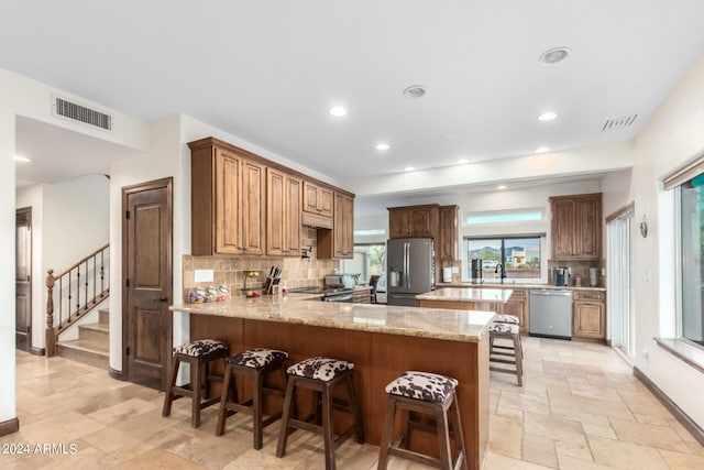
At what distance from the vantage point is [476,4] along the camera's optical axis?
2.07m

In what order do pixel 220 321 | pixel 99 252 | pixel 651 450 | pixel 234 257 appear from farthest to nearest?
pixel 99 252 → pixel 234 257 → pixel 220 321 → pixel 651 450

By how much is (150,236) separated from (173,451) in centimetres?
217

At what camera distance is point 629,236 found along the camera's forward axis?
489cm

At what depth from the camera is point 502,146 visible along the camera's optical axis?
4.61m

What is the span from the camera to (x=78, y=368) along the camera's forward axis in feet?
14.6

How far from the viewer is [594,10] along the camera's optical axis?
2.10 m

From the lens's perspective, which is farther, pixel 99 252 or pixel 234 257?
pixel 99 252

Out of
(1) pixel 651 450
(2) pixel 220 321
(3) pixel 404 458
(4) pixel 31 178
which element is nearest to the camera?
(3) pixel 404 458

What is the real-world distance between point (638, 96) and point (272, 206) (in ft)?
12.5

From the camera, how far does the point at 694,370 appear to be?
2.74 meters

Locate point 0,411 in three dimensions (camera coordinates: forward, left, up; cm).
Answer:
(273, 266, -133)

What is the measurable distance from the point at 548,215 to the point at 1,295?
25.0 ft

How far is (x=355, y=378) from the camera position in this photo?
265 centimetres

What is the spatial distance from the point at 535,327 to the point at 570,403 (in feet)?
10.2

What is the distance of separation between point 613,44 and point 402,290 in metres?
5.41

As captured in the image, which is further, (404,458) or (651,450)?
(651,450)

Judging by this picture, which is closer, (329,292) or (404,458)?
(404,458)

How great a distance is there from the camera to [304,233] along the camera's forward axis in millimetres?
5719

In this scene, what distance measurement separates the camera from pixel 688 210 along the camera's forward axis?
321cm

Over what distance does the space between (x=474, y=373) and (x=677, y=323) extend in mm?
2539

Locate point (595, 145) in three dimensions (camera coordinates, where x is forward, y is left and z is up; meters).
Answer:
(4.57, -3.09, 1.13)

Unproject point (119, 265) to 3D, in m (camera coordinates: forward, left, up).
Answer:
(4.05, 2.61, -0.35)
